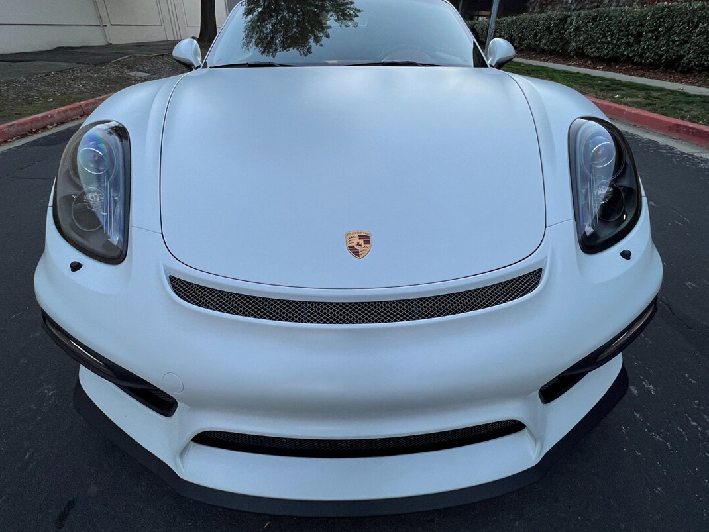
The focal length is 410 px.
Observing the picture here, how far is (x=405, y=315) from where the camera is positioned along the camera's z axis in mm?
874

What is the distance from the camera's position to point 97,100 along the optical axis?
5.90 m

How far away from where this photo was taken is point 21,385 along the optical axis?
4.64ft

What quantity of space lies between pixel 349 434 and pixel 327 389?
0.39ft

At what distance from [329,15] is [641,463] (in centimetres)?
226

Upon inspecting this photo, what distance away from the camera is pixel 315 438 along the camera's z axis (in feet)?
2.83

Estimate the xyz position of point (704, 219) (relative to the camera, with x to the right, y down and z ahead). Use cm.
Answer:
(218, -29, 256)

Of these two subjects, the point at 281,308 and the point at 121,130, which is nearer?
the point at 281,308

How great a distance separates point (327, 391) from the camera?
820 millimetres

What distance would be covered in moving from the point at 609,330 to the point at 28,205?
3366 millimetres

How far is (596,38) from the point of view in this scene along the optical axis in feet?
30.0

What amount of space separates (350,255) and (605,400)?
768 millimetres

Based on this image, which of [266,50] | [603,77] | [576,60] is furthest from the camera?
[576,60]

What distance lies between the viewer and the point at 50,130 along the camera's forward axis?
15.4ft

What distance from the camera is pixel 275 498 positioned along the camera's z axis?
883mm

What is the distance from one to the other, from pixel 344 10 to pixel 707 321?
2218 mm

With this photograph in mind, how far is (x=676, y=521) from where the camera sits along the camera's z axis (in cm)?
106

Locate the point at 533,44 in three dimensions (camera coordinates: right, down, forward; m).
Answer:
(5.40, -6.68, 12.09)

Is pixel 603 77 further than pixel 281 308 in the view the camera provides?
Yes

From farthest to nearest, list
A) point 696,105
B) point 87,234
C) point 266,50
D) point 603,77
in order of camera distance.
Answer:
1. point 603,77
2. point 696,105
3. point 266,50
4. point 87,234

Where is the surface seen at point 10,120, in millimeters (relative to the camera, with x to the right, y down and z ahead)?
(-3996, -1696, 4590)

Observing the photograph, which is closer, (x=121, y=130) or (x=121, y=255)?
(x=121, y=255)

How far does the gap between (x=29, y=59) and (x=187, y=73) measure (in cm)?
1081
